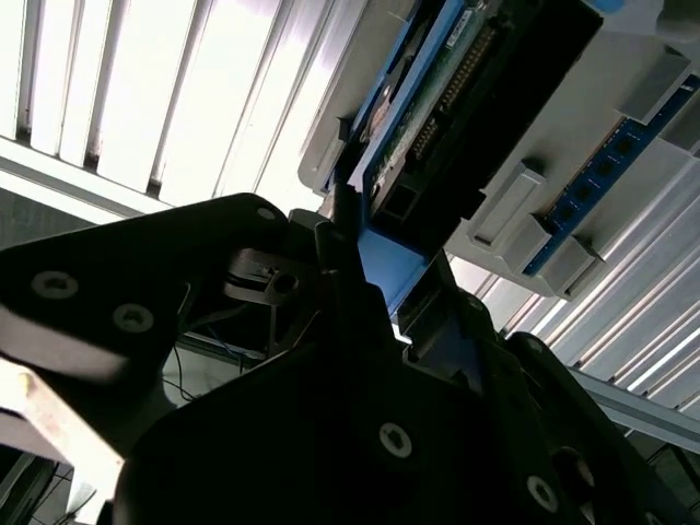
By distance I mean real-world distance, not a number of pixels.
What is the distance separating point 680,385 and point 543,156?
27.4 centimetres

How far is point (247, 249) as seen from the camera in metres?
0.101

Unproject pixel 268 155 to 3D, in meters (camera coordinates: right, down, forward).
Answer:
(-0.050, -0.064, 0.267)

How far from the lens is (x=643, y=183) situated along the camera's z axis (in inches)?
10.53

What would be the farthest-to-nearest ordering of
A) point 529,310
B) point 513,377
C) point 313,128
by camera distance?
1. point 529,310
2. point 313,128
3. point 513,377

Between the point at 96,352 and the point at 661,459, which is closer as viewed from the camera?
the point at 96,352

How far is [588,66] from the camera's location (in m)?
0.229

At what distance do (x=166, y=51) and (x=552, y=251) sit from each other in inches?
9.86

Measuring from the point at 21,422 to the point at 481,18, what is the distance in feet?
0.400

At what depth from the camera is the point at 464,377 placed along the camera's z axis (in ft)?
0.304

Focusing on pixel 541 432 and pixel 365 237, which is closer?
pixel 541 432

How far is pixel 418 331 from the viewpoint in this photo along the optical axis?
12.6cm

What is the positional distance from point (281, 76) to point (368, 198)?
0.146 metres

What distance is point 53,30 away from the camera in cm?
22.9

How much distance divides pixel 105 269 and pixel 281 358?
3.5 centimetres

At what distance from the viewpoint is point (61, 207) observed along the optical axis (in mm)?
284

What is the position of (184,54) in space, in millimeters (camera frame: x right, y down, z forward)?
(-90, -113, 236)

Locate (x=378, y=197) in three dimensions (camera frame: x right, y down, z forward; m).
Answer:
(0.008, -0.018, 0.122)

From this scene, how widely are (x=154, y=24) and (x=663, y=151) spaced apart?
29.9 centimetres

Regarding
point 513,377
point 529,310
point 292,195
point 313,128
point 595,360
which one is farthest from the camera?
point 595,360

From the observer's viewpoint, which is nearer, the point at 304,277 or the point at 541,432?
the point at 541,432

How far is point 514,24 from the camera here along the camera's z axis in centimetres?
9.4

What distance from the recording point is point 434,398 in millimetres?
80
